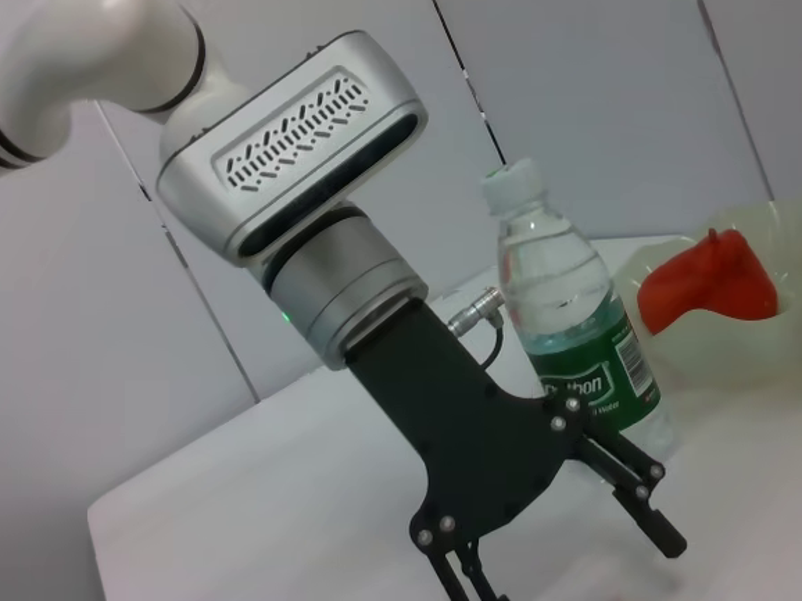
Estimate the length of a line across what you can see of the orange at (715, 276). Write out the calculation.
Actual span ≈ 8.1 cm
Edges: (639, 287), (764, 270)
Span in pixels = √((764 − 639)² + (287 − 270)²) = 126 px
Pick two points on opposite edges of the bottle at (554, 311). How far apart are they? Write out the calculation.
Actual span ≈ 5.8 cm
Edges: (515, 328), (613, 287)
Span in pixels = √((613 − 515)² + (328 − 287)²) = 106 px
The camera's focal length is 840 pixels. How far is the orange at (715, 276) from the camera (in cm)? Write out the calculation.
Distance = focal length × actual span / span in pixels = 840 × 8.1 / 126 = 54.0 cm
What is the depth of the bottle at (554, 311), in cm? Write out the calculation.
Distance = focal length × actual span / span in pixels = 840 × 5.8 / 106 = 46.0 cm
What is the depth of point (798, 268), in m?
0.598
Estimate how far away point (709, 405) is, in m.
0.498
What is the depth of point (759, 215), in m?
0.624
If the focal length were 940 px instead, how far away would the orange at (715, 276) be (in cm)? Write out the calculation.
Distance = focal length × actual span / span in pixels = 940 × 8.1 / 126 = 60.4 cm
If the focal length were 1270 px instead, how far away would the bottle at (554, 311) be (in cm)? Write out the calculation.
Distance = focal length × actual span / span in pixels = 1270 × 5.8 / 106 = 69.5 cm
